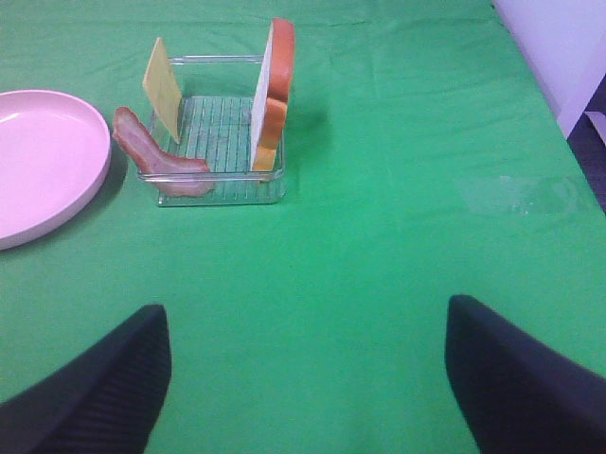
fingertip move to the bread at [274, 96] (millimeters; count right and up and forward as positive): -18, +19, +316
